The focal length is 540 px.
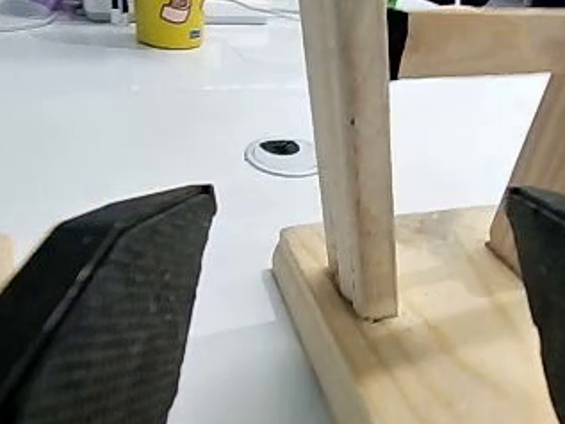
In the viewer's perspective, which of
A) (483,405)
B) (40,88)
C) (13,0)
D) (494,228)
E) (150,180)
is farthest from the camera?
(13,0)

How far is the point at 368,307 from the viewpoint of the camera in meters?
0.213

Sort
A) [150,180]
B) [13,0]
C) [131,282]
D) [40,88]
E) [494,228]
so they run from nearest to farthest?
[131,282], [494,228], [150,180], [40,88], [13,0]

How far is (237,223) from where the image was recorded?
0.306 meters

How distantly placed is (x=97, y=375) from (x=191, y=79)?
18.02 inches

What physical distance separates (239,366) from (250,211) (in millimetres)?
113

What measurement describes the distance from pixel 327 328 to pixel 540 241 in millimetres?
140

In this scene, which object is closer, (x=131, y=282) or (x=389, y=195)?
(x=131, y=282)

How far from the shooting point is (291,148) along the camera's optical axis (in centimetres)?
38.8

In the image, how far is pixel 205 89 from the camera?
48.0 centimetres

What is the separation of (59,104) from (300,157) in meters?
0.187

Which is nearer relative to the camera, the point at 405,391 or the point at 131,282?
the point at 131,282

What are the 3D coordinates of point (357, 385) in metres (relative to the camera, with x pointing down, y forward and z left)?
(0.060, 0.191, -0.026)

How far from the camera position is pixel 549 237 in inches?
3.03

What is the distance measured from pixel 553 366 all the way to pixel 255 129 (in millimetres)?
359

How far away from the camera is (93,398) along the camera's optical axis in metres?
0.067

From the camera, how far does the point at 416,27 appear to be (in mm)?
180

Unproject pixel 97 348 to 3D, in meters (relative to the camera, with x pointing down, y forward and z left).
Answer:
(0.015, 0.067, 0.021)

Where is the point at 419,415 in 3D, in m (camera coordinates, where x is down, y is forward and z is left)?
(0.068, 0.182, -0.046)

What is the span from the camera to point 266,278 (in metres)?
0.268

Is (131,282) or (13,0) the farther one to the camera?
(13,0)

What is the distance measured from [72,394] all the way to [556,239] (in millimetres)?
64

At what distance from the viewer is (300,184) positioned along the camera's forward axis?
13.79 inches
